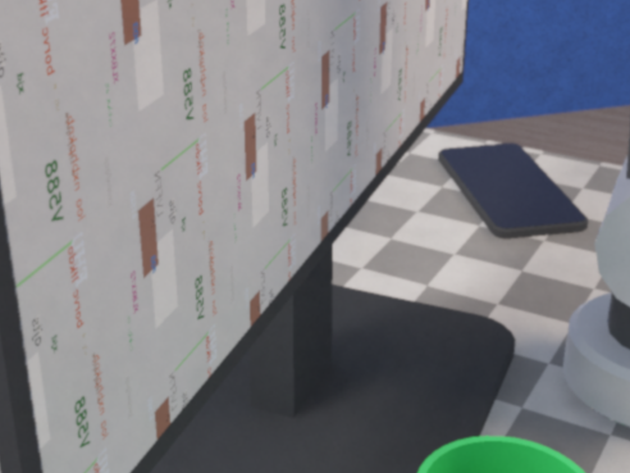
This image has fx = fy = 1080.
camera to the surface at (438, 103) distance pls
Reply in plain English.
That's 69.6 cm.

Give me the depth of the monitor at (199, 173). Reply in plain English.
The depth is 38.5 cm.

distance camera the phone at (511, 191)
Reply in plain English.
Its depth is about 80.9 cm.

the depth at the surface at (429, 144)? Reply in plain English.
90.7 cm, roughly.

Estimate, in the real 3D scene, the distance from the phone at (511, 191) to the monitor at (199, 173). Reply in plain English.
Around 46.4 cm.

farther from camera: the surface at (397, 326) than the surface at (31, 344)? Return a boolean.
true

